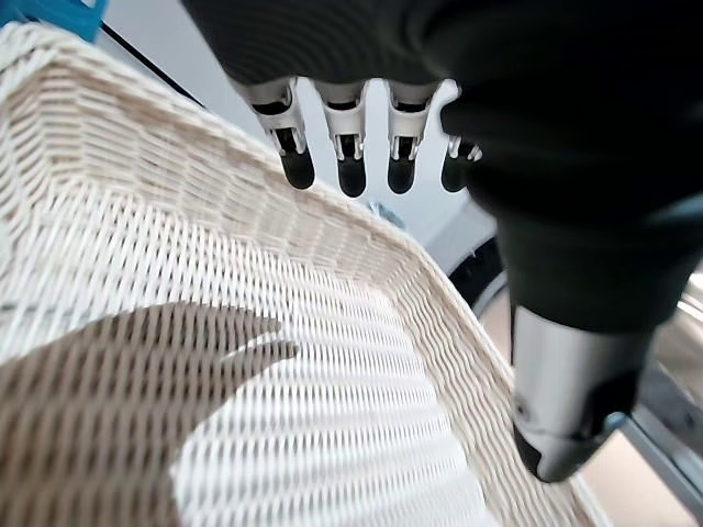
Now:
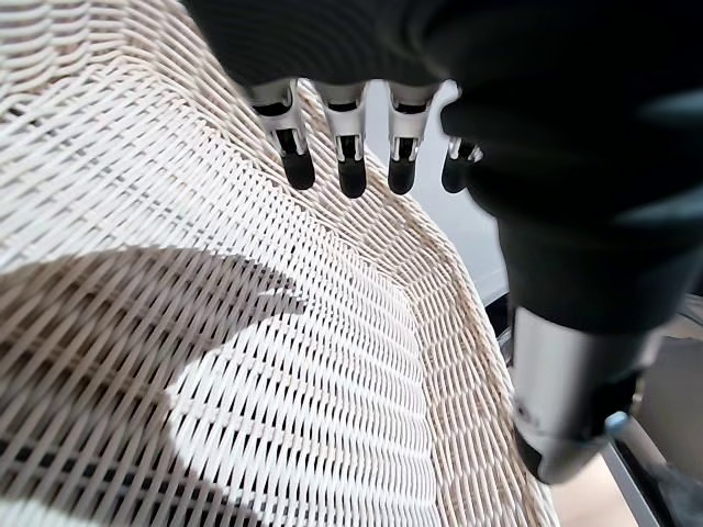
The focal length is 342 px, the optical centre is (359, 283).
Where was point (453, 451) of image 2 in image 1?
[468, 425]
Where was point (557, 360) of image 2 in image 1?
on the gripper
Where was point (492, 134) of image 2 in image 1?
on the gripper
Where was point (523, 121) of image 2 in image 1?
on the gripper
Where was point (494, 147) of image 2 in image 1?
on the gripper
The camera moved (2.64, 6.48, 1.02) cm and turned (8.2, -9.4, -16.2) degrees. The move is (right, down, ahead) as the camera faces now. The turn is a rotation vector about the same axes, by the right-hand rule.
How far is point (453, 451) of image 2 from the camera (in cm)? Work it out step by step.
Same point in image 1: (468, 425)
Lens distortion: small
Without the rotation = (468, 425) rotated by (-8.2, 9.4, 16.2) degrees = (486, 535)
Shift in y = 535 − 451 = 84 px
Pixels from centre = 535 − 283 = 252 px
Depth = (focal length × move down − pixels from centre × move ahead) / shift = (342 × 6.48 − 252 × 1.02) / 84 = (2216.16 − 257.04) / 84 = 1959.12 / 84 = 23.3 cm
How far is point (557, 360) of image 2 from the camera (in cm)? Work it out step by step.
Same point in image 1: it moves with the camera, so can't triangulate
Depth ≈ 6.4 cm
